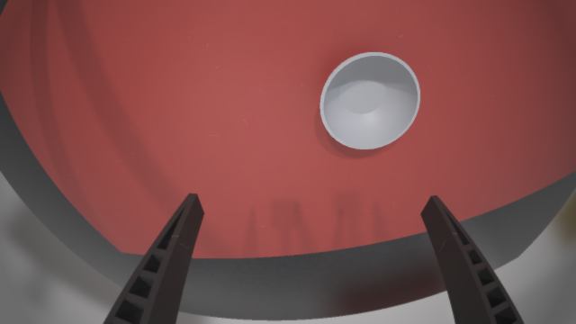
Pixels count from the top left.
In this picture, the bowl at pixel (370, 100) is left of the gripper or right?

Pretty sure it's right.

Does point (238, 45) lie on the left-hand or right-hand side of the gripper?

For point (238, 45), it's left.

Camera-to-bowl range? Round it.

I'd say 21 cm.

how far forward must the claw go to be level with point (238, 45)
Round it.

15 cm.

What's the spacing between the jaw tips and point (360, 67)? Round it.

Something like 15 cm.

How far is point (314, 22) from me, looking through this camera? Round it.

It's 17 cm away.

